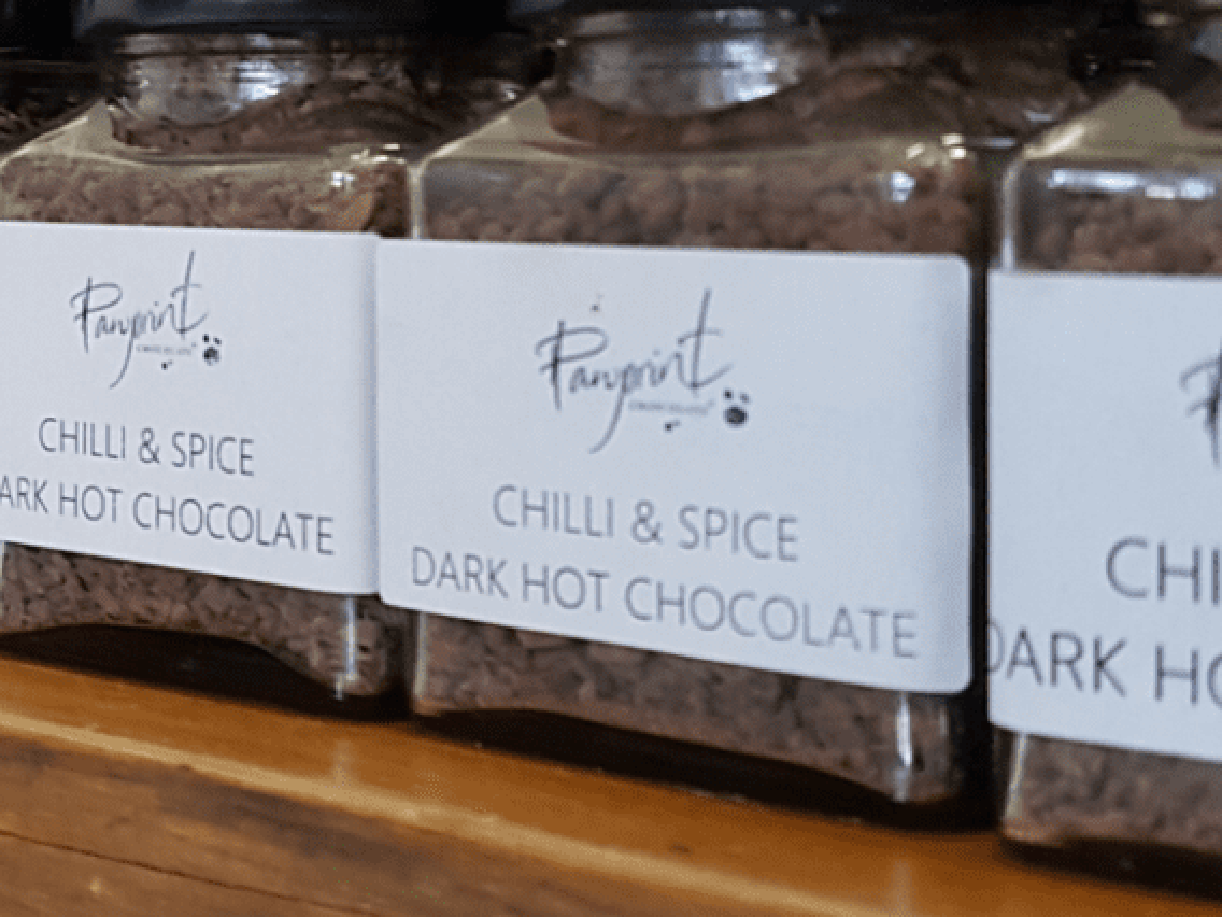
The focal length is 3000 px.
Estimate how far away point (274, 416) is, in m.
0.39
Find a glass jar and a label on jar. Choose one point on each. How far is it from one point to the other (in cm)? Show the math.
Glass jar: at (723, 345), depth ≈ 34.1 cm
Label on jar: at (687, 450), depth ≈ 34.5 cm
Difference in the image plane ≈ 1.3 cm
Depth difference = 34.5 - 34.1 = 0.4 cm
Straight-line distance = sqrt(difference in the image plane^2 + depth difference^2) = sqrt(1.3^2 + 0.4^2) = 1.4 cm
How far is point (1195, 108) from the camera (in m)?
0.32
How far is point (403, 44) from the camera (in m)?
0.40
